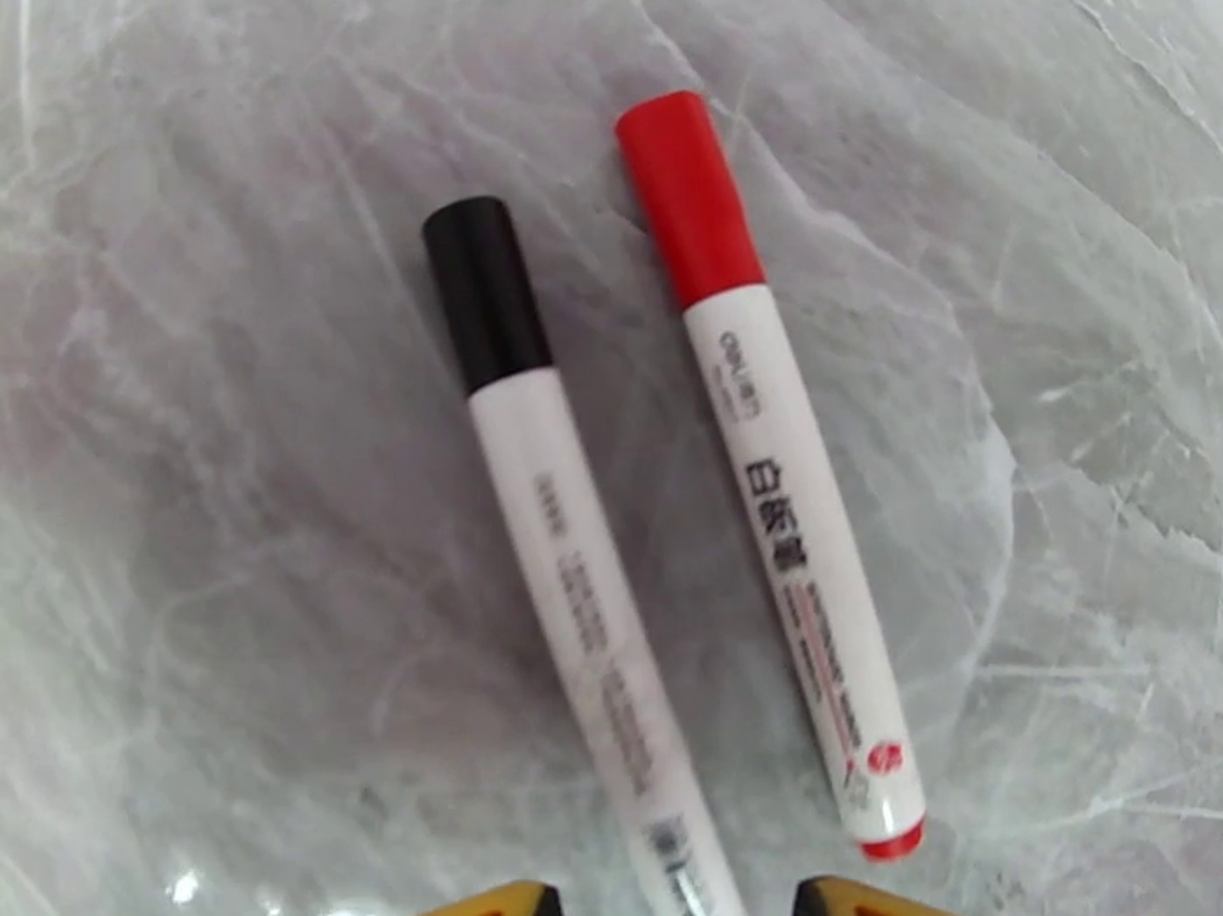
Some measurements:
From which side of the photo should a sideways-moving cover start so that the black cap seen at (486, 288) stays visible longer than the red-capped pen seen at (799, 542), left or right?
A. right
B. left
A. right
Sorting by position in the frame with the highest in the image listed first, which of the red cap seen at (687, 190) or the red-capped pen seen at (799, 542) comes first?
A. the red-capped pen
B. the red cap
B. the red cap
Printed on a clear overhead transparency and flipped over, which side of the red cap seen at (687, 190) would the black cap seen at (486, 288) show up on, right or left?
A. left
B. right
B. right
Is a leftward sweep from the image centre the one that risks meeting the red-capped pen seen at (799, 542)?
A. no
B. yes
A. no
